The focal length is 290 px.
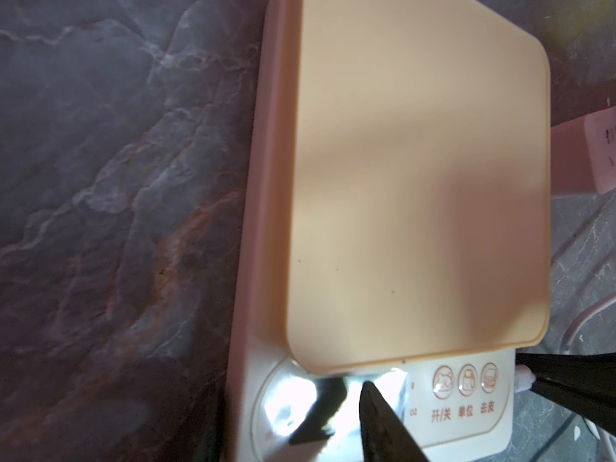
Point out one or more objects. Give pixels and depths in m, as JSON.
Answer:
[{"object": "tan weighing plate", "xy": [417, 180], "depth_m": 0.107}]

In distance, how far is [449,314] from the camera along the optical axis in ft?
0.355

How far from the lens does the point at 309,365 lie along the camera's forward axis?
8.5 centimetres

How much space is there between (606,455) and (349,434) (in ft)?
0.840

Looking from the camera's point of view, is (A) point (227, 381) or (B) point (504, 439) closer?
(A) point (227, 381)

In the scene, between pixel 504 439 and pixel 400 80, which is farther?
pixel 504 439

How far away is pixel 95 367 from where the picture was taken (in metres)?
0.081

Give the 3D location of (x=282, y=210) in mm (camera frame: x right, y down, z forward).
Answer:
(-8, -6, 86)

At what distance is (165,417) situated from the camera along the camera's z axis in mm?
89

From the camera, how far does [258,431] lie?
3.37 inches

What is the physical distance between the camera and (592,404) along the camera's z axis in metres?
0.137

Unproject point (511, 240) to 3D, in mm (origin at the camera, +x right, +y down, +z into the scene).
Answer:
(86, 4, 127)

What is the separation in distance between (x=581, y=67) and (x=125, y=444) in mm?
345

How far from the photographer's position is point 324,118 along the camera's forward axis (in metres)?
0.091

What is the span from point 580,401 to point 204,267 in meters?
0.180

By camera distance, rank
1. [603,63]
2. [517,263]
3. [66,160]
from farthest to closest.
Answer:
[603,63], [517,263], [66,160]

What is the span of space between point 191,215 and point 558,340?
0.794 ft

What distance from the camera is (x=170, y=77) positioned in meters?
0.094
